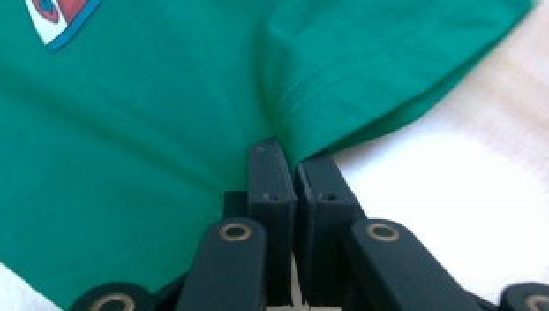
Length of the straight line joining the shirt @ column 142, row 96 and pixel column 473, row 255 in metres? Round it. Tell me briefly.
Looks like 0.13 m.
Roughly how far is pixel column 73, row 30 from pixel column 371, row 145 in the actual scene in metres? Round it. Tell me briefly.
roughly 0.13 m
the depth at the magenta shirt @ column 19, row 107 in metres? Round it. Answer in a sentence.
I can't answer that: there isn't a magenta shirt in the photo.
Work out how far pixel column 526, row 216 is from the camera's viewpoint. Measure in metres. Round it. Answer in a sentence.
The camera is 0.13 m from pixel column 526, row 216.
